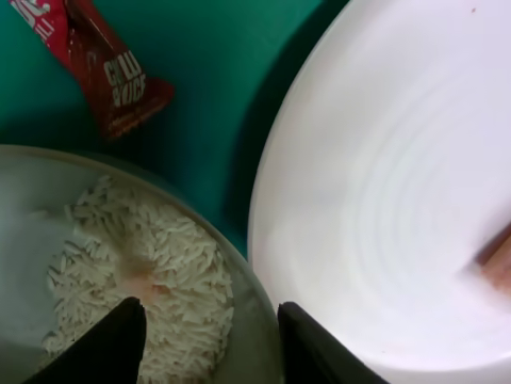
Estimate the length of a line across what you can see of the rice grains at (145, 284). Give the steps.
Physical span ≈ 5.9 cm
Edges: (60, 261), (232, 308)
Span in pixels = √((232 - 60)² + (308 - 261)²) = 178 px
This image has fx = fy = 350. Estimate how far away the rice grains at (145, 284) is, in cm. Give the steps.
Depth = focal length · physical span / span in pixels = 350 · 5.9 / 178 = 11.6 cm
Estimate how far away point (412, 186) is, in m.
0.119
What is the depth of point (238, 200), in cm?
11.9
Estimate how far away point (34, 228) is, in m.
0.112
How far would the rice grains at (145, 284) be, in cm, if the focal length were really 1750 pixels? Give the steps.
Depth = focal length · physical span / span in pixels = 1750 · 5.9 / 178 = 58.0 cm
